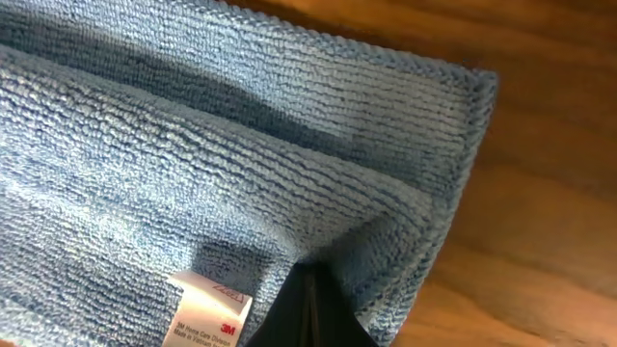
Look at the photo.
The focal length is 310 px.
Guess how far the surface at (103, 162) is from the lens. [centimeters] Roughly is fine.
Around 9 cm.
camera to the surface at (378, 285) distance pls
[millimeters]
It's roughly 85 mm from the lens.
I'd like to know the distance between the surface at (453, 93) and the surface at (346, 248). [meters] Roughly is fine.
Best guess: 0.05 m.
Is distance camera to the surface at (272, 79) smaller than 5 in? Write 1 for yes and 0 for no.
1
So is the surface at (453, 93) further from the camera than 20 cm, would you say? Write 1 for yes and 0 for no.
0
